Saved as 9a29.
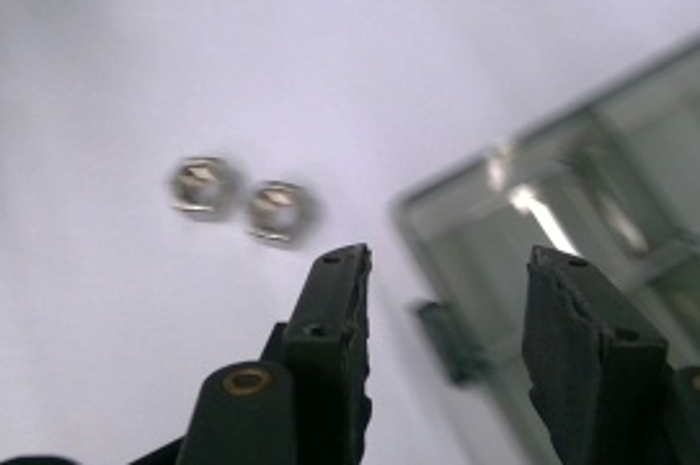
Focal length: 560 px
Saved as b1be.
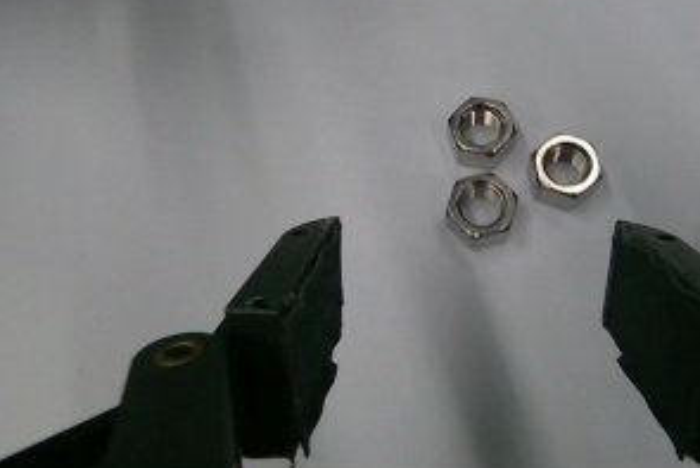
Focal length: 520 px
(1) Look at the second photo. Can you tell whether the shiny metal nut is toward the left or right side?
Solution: right
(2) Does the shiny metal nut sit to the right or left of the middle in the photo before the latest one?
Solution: left
